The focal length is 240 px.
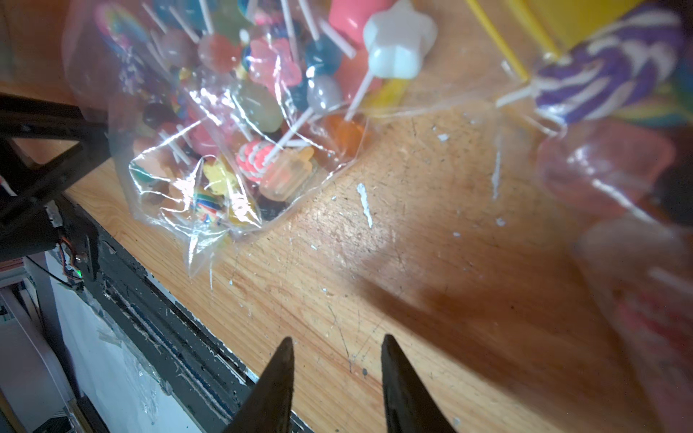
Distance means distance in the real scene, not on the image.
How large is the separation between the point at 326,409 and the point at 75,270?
0.41 m

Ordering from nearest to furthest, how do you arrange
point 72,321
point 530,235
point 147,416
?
point 530,235 < point 147,416 < point 72,321

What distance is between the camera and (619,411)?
0.265 feet

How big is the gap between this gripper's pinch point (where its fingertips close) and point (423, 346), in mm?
41

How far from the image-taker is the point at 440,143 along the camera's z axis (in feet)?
0.30

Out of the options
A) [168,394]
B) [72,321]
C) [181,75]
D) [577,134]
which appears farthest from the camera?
[72,321]

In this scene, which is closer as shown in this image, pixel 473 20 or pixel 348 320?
pixel 473 20

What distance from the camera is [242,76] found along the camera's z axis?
92 mm

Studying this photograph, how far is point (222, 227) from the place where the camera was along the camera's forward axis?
14.0 cm

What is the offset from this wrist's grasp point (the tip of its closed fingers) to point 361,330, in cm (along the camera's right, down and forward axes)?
(1.1, 0.7, 3.0)

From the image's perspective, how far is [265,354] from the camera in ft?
0.55

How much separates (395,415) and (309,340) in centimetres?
7.6

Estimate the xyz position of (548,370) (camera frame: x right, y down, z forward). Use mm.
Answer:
(76, 54, 88)

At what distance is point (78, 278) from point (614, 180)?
53.3 centimetres

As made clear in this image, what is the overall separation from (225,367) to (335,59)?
0.23 meters

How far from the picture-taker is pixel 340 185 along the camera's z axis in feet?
0.38

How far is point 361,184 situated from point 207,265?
141mm

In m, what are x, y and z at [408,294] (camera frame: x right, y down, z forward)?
(0.031, 0.035, 0.109)

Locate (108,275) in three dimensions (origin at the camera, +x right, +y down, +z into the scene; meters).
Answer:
(-0.277, 0.073, 0.291)

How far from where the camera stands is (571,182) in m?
0.06

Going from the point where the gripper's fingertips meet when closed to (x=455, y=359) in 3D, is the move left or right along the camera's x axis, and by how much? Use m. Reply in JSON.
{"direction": "right", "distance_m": 0.049}

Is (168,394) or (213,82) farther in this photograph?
(168,394)

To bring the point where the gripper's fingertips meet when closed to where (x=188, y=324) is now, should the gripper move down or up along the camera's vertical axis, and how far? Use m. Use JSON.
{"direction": "down", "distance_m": 0.045}

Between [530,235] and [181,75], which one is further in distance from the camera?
[181,75]

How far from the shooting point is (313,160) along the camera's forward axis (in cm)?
10.5

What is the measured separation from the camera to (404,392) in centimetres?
6.7

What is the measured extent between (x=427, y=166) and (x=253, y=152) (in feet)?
0.24
